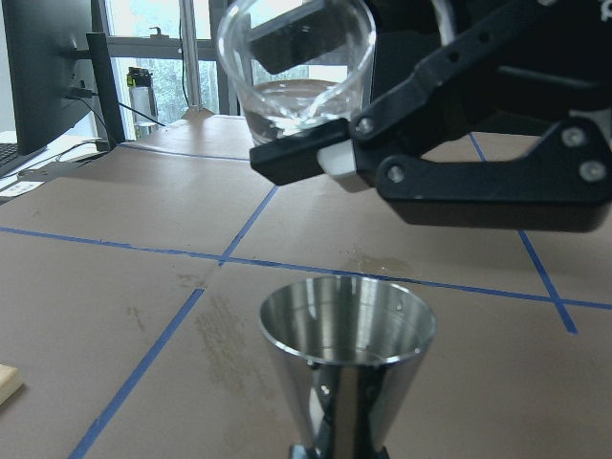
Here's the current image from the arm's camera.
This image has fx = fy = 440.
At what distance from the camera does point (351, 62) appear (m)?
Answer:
0.157
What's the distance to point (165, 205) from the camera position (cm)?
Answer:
71.8
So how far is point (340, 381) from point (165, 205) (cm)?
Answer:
60.8
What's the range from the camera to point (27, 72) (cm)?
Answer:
79.3
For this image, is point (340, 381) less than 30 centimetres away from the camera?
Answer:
Yes
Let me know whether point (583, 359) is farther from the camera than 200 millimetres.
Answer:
Yes
